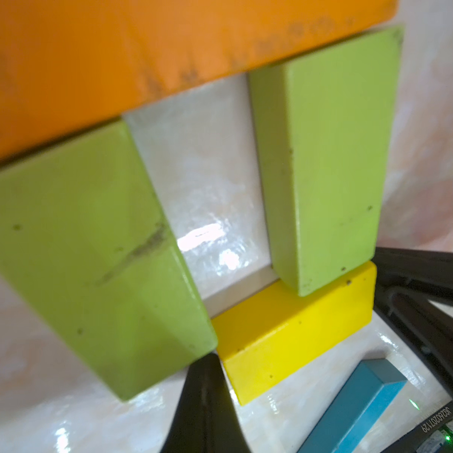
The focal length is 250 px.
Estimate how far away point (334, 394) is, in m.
0.15
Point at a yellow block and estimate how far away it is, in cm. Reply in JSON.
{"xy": [279, 329], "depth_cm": 7.9}
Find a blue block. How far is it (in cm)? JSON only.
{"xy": [375, 382], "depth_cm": 14.2}
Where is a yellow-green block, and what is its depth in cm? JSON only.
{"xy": [322, 98], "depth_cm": 5.1}
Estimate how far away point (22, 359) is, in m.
0.07
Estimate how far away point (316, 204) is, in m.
0.06
